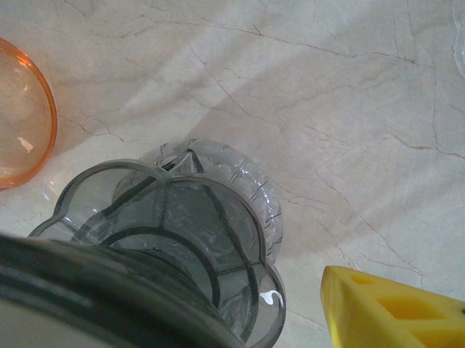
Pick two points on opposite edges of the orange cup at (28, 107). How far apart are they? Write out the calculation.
Real size ≈ 8.5 cm
Opposite edges: (28, 56), (28, 180)
Size in the image = 180 - 56 = 124 px
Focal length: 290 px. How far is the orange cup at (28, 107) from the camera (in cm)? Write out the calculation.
Distance from the camera = focal length × real size / size in the image = 290 × 8.5 / 124 = 19.9 cm
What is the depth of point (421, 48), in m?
0.173
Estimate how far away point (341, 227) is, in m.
0.195
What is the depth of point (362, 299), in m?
0.068
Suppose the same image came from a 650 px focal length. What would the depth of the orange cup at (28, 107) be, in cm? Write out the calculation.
Distance from the camera = focal length × real size / size in the image = 650 × 8.5 / 124 = 44.6 cm
